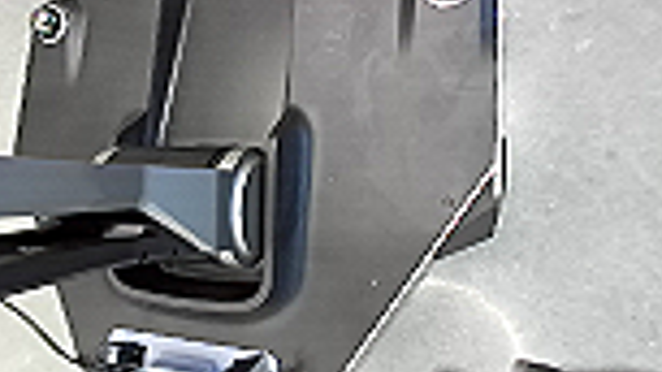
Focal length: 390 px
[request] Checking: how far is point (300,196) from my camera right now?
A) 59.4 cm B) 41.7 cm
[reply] B
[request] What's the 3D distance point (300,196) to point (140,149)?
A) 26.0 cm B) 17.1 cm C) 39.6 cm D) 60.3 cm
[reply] B
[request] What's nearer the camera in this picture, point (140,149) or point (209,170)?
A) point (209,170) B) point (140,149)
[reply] A
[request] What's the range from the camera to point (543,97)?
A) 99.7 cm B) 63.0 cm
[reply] B
